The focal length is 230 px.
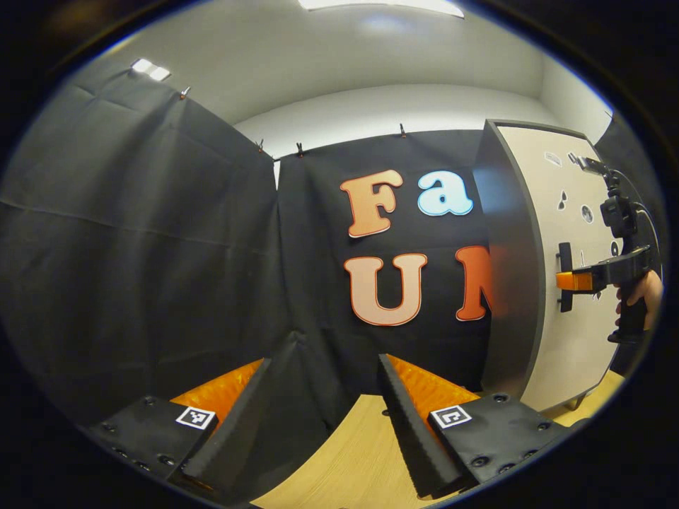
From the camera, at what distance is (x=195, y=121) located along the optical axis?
0.51 m

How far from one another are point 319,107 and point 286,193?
98.2cm

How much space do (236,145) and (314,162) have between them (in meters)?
0.42

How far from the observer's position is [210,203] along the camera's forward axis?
1.980 ft

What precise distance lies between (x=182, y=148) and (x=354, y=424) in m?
1.14

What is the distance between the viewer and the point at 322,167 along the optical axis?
1028 millimetres

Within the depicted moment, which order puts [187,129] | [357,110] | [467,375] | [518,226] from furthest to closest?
[357,110] > [467,375] > [187,129] > [518,226]

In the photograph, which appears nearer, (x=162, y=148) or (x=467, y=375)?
(x=162, y=148)

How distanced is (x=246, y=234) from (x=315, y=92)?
5.173ft

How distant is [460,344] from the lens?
717mm

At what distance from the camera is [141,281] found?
0.36 metres

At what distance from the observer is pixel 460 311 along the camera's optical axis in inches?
28.82

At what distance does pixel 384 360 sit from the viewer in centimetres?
13.9

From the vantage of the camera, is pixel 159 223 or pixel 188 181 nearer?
pixel 159 223

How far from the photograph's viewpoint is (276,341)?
0.79 metres

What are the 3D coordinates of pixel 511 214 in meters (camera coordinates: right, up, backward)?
(0.415, 0.108, -0.418)

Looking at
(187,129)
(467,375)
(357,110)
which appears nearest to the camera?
(187,129)

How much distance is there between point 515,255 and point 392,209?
0.55m

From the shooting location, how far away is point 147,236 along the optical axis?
0.39m

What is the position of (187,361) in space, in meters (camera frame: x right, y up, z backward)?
(-0.396, -0.323, -0.431)

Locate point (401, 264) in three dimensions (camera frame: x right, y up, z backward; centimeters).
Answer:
(23.8, -4.1, -84.3)

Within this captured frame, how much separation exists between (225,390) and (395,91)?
183.5cm

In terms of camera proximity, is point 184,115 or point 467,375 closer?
point 184,115
